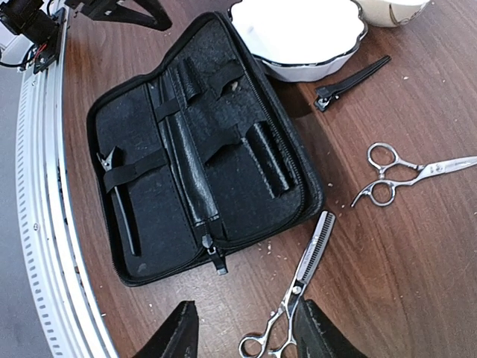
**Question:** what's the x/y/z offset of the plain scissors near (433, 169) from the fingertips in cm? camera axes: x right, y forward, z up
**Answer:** 17.9, 10.0, 6.2

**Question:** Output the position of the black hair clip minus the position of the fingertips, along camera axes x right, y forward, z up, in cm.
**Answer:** 7.5, 11.5, 12.9

